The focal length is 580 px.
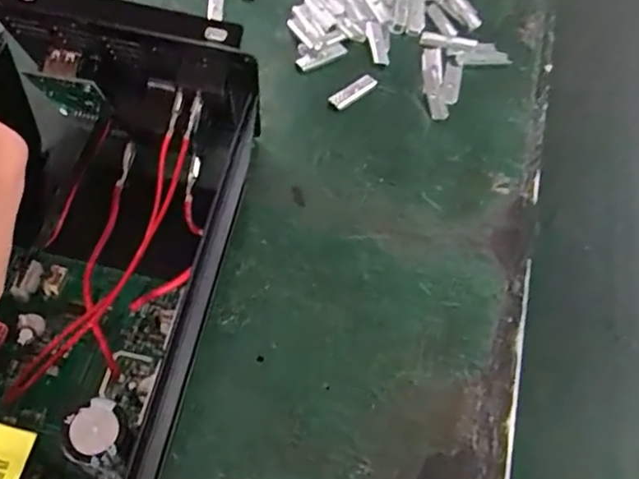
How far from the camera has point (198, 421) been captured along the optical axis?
7.95 inches

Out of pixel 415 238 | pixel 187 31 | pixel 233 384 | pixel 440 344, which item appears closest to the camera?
pixel 187 31

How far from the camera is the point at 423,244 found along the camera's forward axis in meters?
0.258

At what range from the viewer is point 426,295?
24.5 cm

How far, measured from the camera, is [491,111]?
31.2 centimetres

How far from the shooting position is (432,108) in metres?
0.306

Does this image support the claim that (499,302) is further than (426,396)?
Yes

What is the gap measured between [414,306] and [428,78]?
13.4 cm

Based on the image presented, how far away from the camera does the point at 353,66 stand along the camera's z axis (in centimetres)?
31.8

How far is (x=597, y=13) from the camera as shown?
985mm

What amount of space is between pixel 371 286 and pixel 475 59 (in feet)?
0.533

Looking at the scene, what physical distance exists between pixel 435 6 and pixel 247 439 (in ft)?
0.888

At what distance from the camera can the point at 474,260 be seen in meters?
0.257

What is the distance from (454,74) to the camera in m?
0.324

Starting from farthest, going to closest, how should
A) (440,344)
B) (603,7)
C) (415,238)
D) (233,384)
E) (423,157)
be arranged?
(603,7) → (423,157) → (415,238) → (440,344) → (233,384)

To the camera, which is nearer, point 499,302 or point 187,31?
point 187,31

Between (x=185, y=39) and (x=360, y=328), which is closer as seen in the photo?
(x=185, y=39)

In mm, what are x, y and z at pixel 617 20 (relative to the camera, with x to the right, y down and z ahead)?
(463, -344, 967)

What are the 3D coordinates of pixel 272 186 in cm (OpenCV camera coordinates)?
(-2.2, -2.5, 26.5)

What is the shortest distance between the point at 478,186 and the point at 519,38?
0.124 metres

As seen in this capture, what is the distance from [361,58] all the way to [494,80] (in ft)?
0.240

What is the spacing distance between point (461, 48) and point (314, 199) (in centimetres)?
13.7

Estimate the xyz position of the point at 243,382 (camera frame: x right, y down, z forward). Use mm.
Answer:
(-28, 53, 214)
